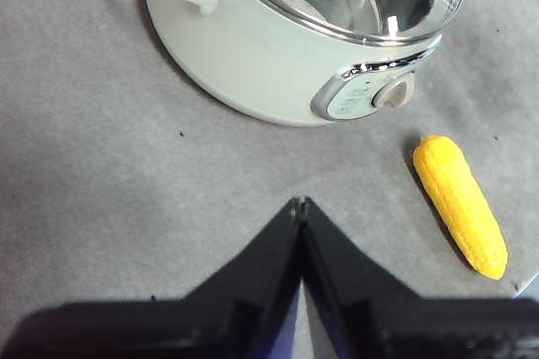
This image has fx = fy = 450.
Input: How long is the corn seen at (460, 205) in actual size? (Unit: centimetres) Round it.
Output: around 14 centimetres
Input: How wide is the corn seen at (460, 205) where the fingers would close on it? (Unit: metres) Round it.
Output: Best guess: 0.04 metres.
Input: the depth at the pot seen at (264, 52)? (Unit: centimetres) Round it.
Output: I'd estimate 30 centimetres.
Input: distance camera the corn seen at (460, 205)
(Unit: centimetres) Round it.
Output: About 40 centimetres.
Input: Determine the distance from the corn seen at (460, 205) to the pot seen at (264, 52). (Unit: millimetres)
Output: Straight line: 227 millimetres.
